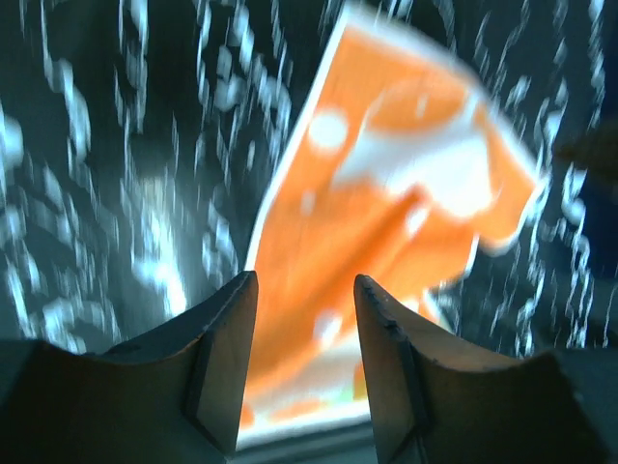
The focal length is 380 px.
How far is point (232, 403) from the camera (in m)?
0.107
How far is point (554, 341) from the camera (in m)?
0.392
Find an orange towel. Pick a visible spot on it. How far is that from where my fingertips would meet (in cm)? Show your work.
Where the fingertips would meet: pixel (305, 284), depth ≈ 14.9 cm
Orange towel: pixel (402, 173), depth ≈ 30.5 cm
Ahead = object depth - fingertip depth = 30.5 - 14.9 = 15.6 cm
Right of the fingertips ≈ 7.6 cm
Down from the fingertips ≈ -6.9 cm
Total distance = sqrt(ahead^2 + right^2 + down^2) = sqrt(15.6^2 + 7.6^2 + (-6.9)^2) = 18.7 cm
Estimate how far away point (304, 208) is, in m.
0.304
